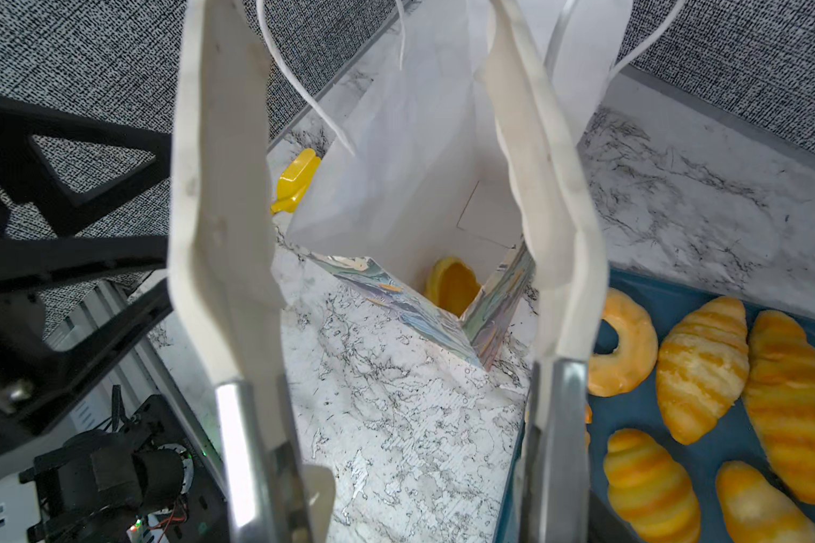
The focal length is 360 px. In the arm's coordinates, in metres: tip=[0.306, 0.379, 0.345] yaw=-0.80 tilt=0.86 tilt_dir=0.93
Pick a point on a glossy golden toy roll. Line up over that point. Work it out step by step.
Glossy golden toy roll: pixel (650, 494)
Spot straight below the gripper: (473, 431)
Error right in the image ≈ 0.148 m
Error up in the image ≈ -0.045 m
Image right, in the arm's axes = (cos(yaw), sin(yaw)) = (cos(-0.80), sin(-0.80)) = (0.697, -0.717)
Image up, in the arm's axes = (-sin(yaw), cos(yaw)) = (0.717, 0.697)
Move = error right · image right + error up · image up = 0.148 · (0.697, -0.717) + (-0.045) · (0.717, 0.697) = (0.071, -0.137) m
Goal = tip + move = (0.306, 0.379) + (0.071, -0.137) = (0.377, 0.242) m
Distance to move = √(0.071² + (-0.137)²) = 0.154 m
Lined up before the move (within 0.02 m)? 0.154 ≥ 0.02, so no
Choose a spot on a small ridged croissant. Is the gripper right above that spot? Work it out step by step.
Small ridged croissant: pixel (807, 418)
Spot straight below the gripper: (473, 431)
Error right in the image ≈ 0.279 m
Error up in the image ≈ 0.009 m
Image right, in the arm's axes = (cos(yaw), sin(yaw)) = (cos(-0.80), sin(-0.80)) = (0.697, -0.717)
Image up, in the arm's axes = (-sin(yaw), cos(yaw)) = (0.717, 0.697)
Move = error right · image right + error up · image up = 0.279 · (0.697, -0.717) + 0.009 · (0.717, 0.697) = (0.201, -0.194) m
Goal = tip + move = (0.306, 0.379) + (0.201, -0.194) = (0.507, 0.185) m
Distance to move = √(0.201² + (-0.194)²) = 0.279 m
Lined up (within 0.02 m)? 0.279 ≥ 0.02, so no
